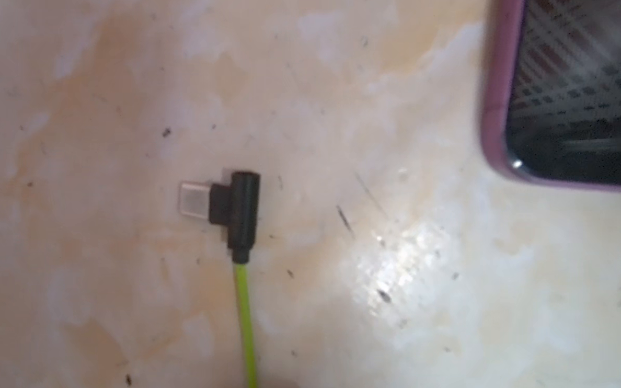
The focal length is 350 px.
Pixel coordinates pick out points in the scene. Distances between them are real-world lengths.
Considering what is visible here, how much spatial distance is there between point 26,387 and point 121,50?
0.091m

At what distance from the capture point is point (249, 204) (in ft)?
0.282

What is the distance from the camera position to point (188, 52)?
0.283 feet

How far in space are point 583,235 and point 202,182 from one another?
0.094 meters

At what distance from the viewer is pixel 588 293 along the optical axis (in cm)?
9.8

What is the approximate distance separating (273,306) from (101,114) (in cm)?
6.4

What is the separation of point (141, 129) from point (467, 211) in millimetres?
84

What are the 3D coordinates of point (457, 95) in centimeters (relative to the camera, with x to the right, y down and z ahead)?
(3.4, -2.2, 9.3)

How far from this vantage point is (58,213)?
0.084m

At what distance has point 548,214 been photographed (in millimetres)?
96

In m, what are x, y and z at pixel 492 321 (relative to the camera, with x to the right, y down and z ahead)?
(0.045, 0.031, 0.096)

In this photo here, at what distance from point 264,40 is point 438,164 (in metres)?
0.051

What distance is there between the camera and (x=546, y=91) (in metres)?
0.089

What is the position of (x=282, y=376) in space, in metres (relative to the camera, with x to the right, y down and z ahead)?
(-0.008, 0.046, 0.092)

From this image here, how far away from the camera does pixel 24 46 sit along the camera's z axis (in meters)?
0.082

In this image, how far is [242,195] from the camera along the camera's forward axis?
8.5 cm

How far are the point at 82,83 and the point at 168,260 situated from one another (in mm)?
48

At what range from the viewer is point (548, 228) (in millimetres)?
96
